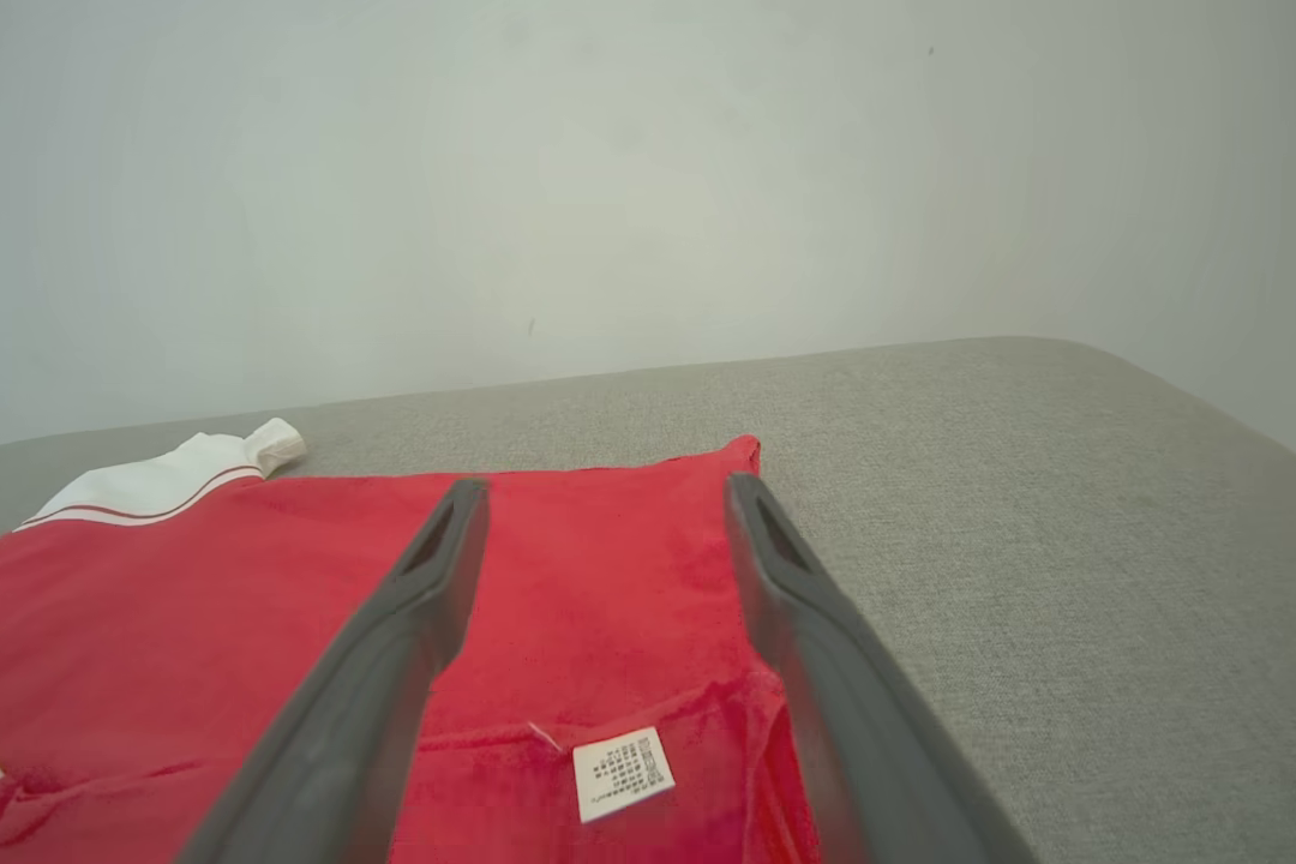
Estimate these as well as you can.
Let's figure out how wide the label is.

2.7 centimeters

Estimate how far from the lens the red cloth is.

23.9 centimeters

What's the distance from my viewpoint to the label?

16.6 centimeters

